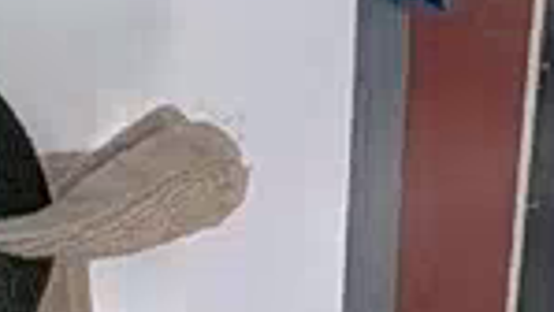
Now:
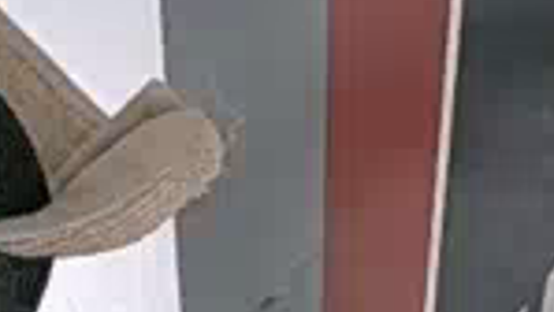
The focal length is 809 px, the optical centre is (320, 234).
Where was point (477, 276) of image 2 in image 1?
out of view
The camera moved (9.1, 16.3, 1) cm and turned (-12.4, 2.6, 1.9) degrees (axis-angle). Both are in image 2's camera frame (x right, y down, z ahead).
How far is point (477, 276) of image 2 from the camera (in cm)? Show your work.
In image 1: out of view, so can't triangulate
Estimated depth ≈ 403.2 cm
